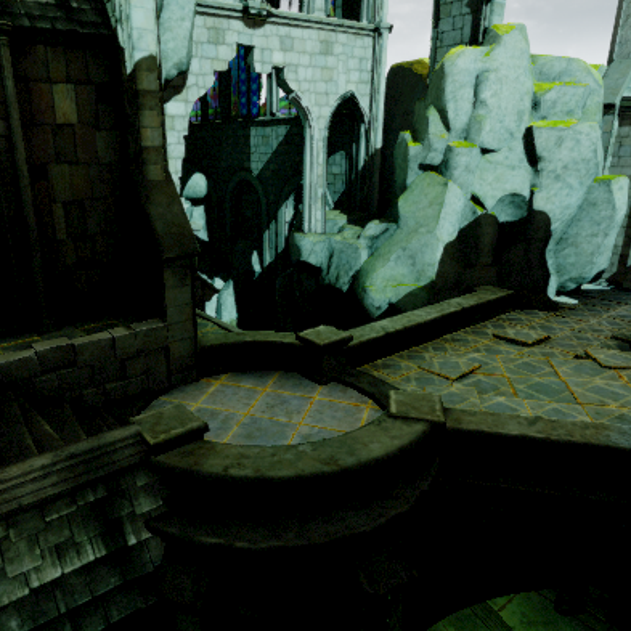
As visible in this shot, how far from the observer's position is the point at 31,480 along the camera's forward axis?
6468mm

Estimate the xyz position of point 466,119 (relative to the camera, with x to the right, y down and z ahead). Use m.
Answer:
(4.49, -6.00, 16.49)

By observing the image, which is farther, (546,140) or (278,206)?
(278,206)

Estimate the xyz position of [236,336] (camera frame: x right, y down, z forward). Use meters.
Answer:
(-1.97, 0.51, 12.36)

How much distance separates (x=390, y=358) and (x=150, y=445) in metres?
7.38

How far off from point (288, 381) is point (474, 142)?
32.2 feet

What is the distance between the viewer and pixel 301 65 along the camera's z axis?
17.8m

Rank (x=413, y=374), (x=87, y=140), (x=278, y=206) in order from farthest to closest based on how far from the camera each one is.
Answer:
(x=278, y=206) > (x=413, y=374) > (x=87, y=140)

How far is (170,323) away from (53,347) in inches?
97.2

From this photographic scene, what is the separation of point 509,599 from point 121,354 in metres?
13.4

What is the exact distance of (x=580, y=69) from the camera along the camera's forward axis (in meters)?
17.4

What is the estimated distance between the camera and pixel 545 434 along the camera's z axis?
8777mm

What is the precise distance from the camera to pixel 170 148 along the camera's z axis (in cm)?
1525

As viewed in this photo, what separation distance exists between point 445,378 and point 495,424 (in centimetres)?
331

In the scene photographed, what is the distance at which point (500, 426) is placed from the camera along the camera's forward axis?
29.3ft

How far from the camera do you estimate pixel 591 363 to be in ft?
43.2

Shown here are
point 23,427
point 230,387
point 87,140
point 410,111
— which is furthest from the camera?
point 410,111

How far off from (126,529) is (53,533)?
969 millimetres

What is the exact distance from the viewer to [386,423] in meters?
8.62

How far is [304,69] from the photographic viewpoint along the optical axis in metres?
17.9

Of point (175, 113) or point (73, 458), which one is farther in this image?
point (175, 113)

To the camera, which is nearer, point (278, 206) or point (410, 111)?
point (410, 111)

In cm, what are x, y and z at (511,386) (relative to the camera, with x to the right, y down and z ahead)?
(420, 155, 1197)
